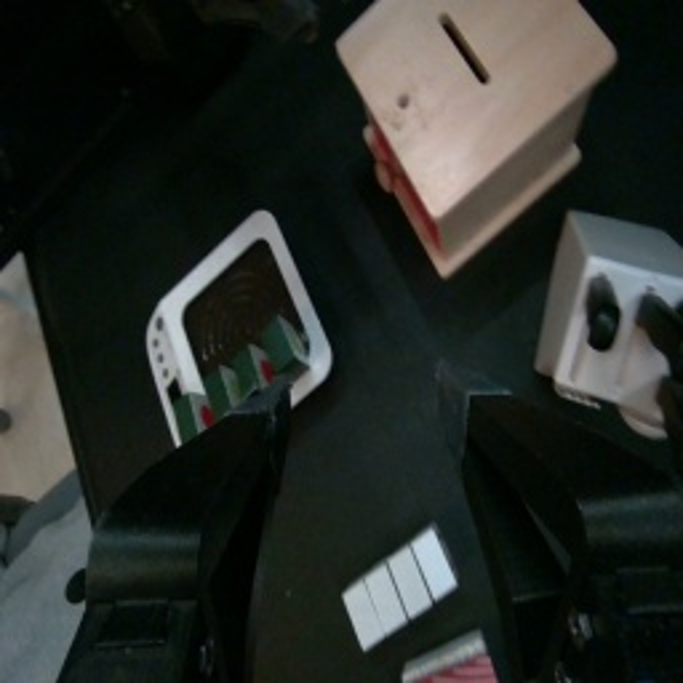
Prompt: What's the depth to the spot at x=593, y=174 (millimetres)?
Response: The spot at x=593, y=174 sits about 356 millimetres away.

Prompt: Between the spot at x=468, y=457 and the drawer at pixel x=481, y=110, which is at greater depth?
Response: I'd go with the drawer at pixel x=481, y=110.

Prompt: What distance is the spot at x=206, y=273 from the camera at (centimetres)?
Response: It's roughly 42.9 centimetres from the lens.

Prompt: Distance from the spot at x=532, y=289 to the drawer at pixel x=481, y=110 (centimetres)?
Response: About 12.2 centimetres.

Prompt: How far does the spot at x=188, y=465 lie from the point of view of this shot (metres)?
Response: I'd say 0.089 metres.

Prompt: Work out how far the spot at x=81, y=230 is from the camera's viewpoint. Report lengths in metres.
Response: The camera is 0.497 metres from the spot at x=81, y=230.

